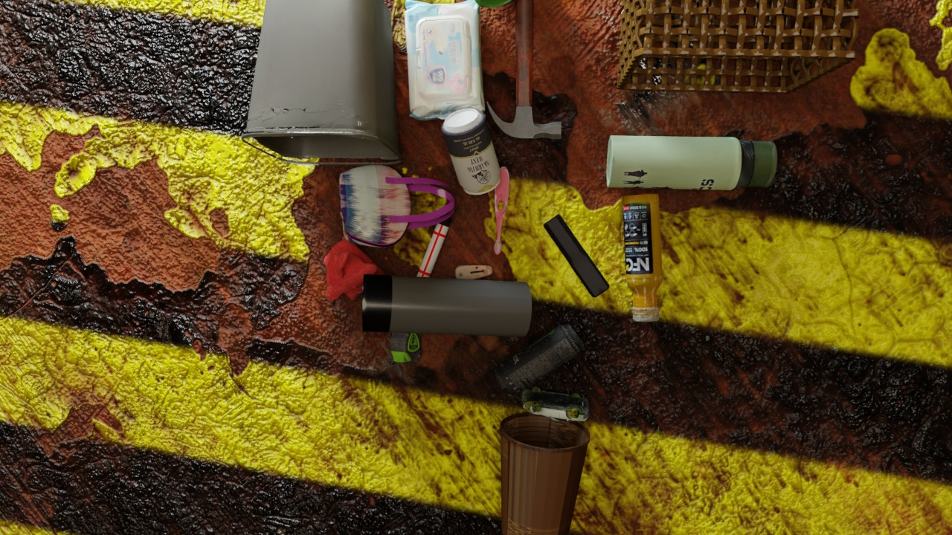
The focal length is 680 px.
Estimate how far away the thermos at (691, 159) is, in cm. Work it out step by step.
Edges: (607, 161), (776, 165)
True size parallel to the image plane: about 24.5 cm
Size in the image = sqrt((776 - 607)^2 + (165 - 161)^2) = 169 px
Distance = focal length * true size / size in the image = 680 * 24.5 / 169 = 98.6 cm
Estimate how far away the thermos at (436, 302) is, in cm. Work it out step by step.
Edges: (361, 303), (531, 310)
True size parallel to the image plane: about 24.8 cm
Size in the image = sqrt((531 - 361)^2 + (310 - 303)^2) = 170 px
Distance = focal length * true size / size in the image = 680 * 24.8 / 170 = 99.2 cm
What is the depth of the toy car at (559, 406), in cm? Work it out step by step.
Edges: (521, 399), (589, 410)
True size parallel to the image plane: about 10.5 cm
Size in the image = sqrt((589 - 521)^2 + (410 - 399)^2) = 69 px
Distance = focal length * true size / size in the image = 680 * 10.5 / 69 = 103.5 cm
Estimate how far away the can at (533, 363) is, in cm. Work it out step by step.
Edges: (500, 385), (578, 335)
True size parallel to the image plane: about 14.0 cm
Size in the image = sqrt((578 - 500)^2 + (385 - 335)^2) = 93 px
Distance = focal length * true size / size in the image = 680 * 14.0 / 93 = 102.4 cm
